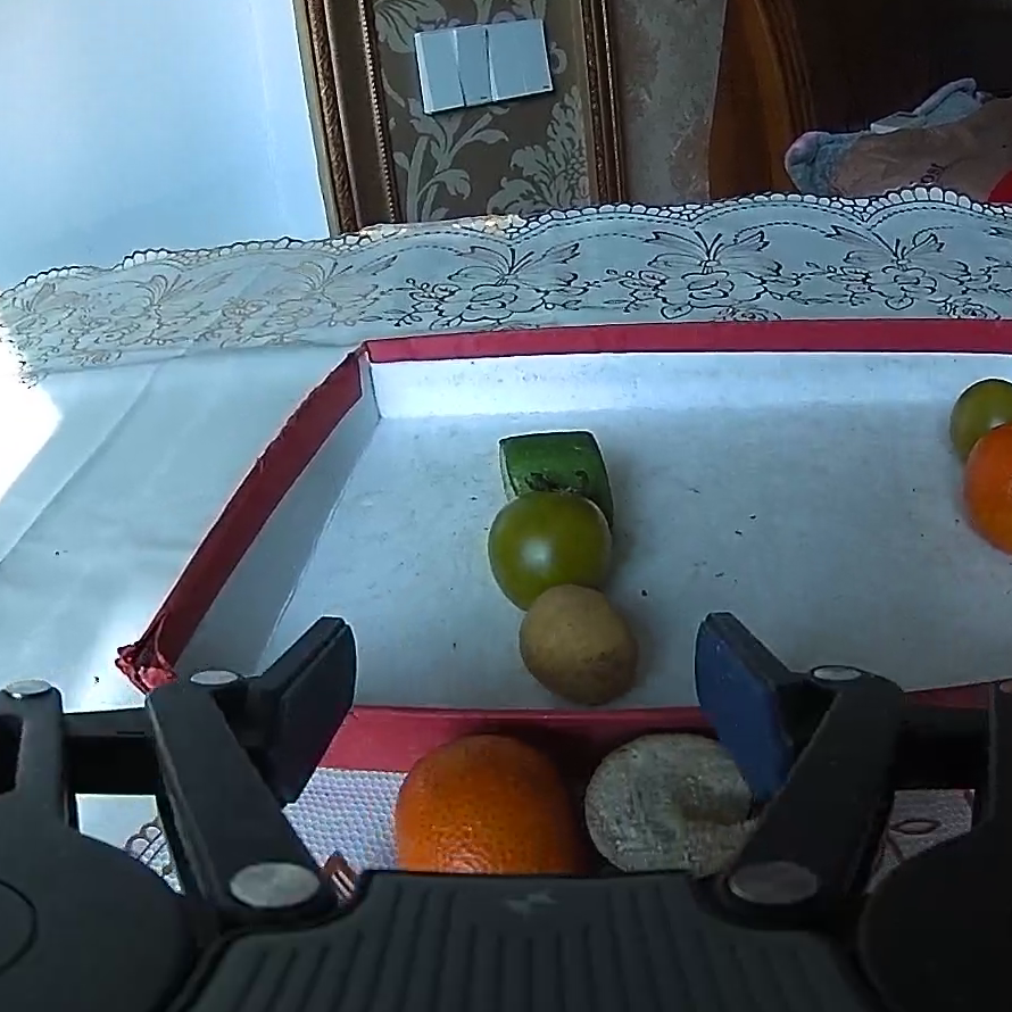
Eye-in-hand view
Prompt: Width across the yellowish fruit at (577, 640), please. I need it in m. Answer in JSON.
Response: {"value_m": 0.032}

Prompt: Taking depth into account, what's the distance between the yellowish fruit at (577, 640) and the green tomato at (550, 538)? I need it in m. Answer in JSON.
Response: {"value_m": 0.036}

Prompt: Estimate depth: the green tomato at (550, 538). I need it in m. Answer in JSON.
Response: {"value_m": 0.224}

